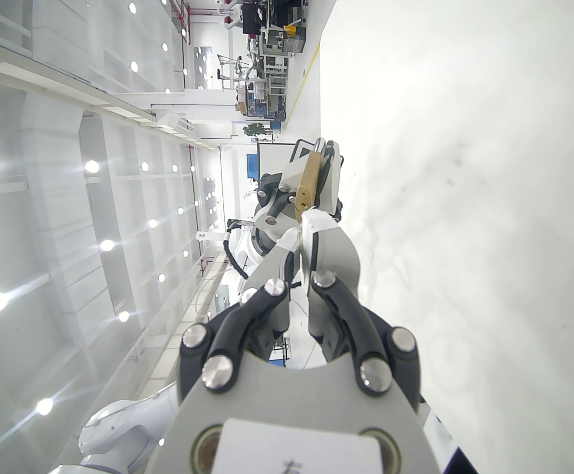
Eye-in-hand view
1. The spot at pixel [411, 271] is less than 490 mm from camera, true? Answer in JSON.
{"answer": true}
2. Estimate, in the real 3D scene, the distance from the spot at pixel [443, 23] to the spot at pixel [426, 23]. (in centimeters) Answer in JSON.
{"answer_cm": 2.5}
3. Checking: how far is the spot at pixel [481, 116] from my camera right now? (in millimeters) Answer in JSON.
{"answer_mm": 150}
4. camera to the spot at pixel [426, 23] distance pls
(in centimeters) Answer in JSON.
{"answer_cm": 19.3}
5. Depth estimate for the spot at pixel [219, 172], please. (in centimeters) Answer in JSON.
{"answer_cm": 563.4}
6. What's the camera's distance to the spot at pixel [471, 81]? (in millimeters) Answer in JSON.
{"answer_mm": 156}
